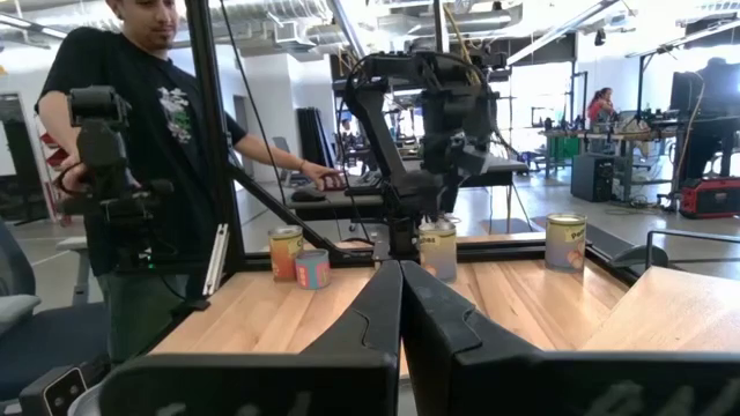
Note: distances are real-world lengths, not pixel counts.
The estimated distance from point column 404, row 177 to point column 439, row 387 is 64.5 cm.
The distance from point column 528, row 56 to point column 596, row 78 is 94.3 cm.
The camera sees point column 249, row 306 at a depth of 63.7 cm.
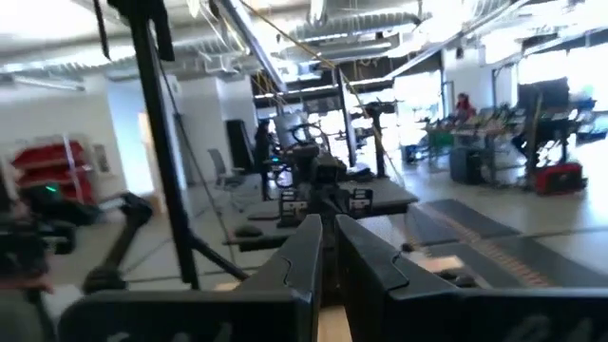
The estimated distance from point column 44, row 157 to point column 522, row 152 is 673.2 cm.
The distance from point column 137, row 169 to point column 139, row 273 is 236.9 cm.
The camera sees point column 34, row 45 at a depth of 395.0 cm.
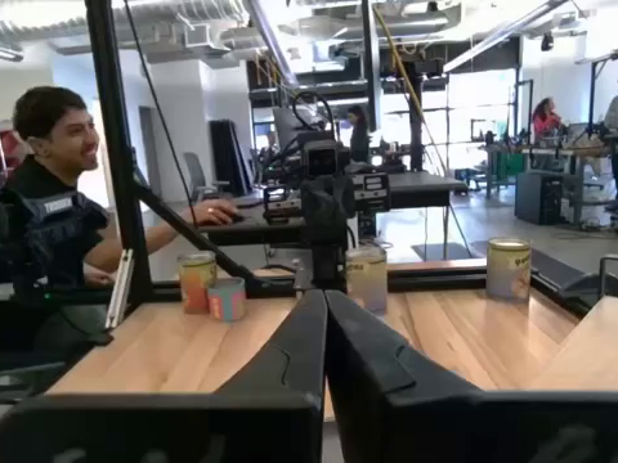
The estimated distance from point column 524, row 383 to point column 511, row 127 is 563.9 cm.
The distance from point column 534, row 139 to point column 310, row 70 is 283.6 cm.
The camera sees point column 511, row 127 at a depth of 541.0 cm.
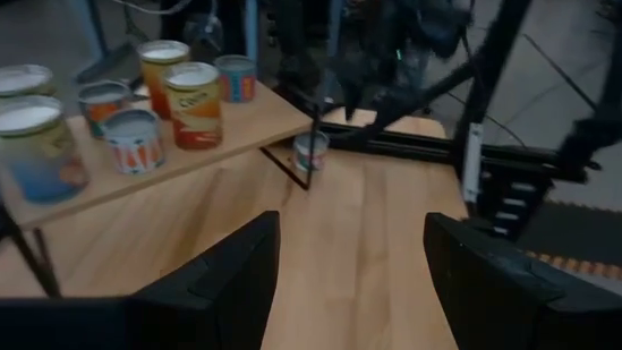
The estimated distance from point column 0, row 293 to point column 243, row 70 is 45.0 cm.
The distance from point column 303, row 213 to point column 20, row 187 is 38.7 cm.
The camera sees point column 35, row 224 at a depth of 40.0 cm.
